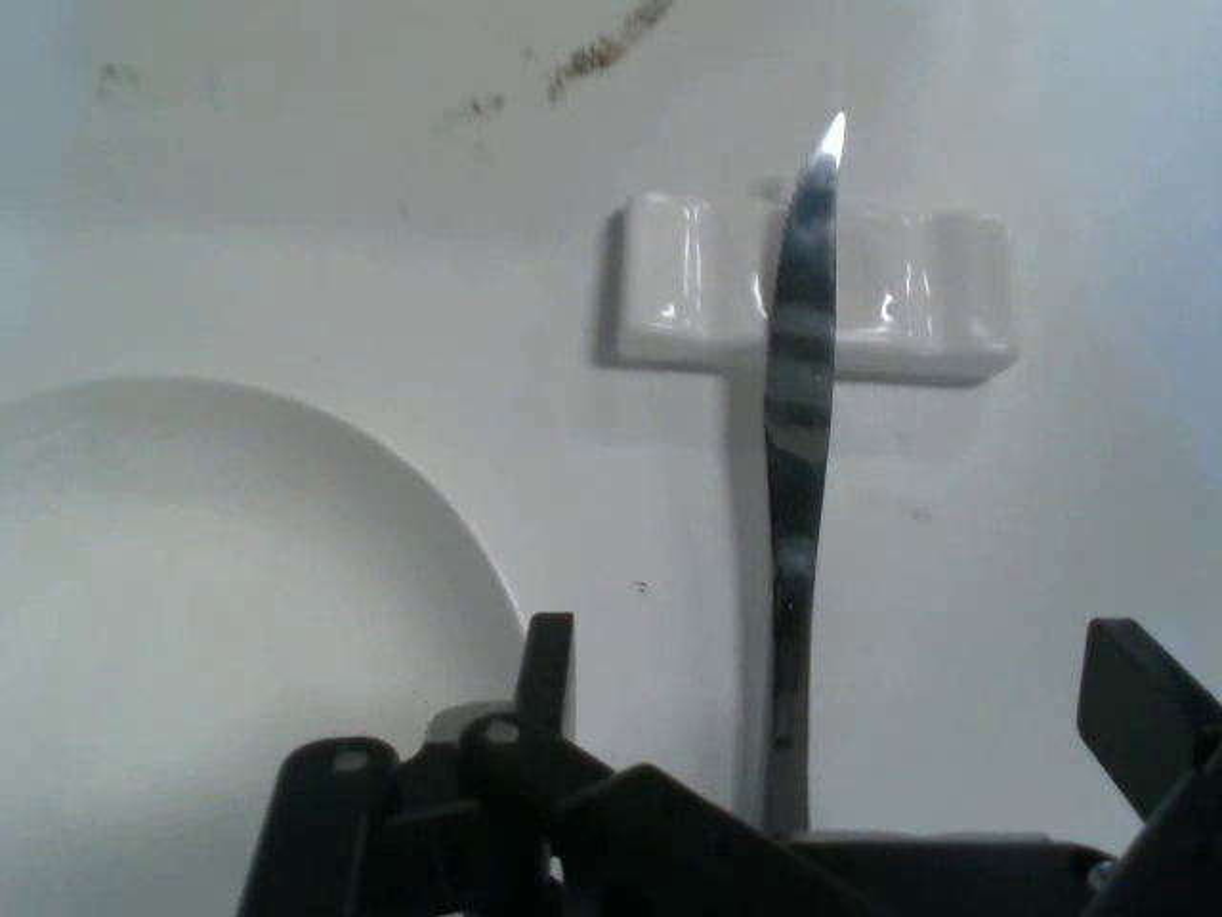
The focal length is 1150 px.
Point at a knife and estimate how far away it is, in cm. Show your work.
Location: (800, 478)
Endpoints: (769, 470), (826, 473)
Apparent size = sqrt((826 - 769)^2 + (473 - 470)^2) = 57 px
Physical size: about 1.5 cm
Depth = focal length * physical size / apparent size = 1150 * 1.5 / 57 = 30.3 cm
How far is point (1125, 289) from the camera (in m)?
0.326
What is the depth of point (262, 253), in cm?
30.6
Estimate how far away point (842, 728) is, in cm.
30.0
